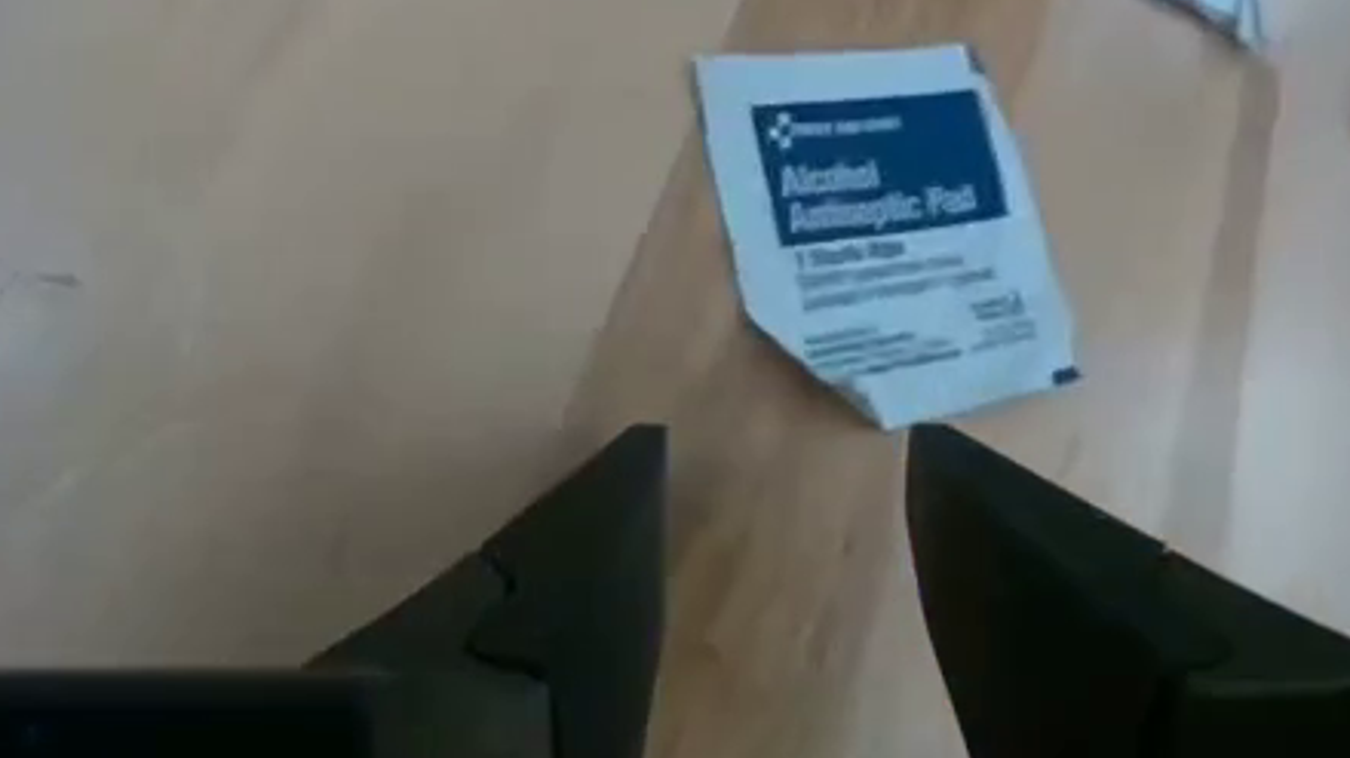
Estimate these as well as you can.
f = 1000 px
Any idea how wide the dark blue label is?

Best guess: 1.9 centimeters.

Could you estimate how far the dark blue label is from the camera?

That's 13.3 centimeters.

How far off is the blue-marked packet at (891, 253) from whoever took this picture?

Its depth is about 13.2 centimeters.

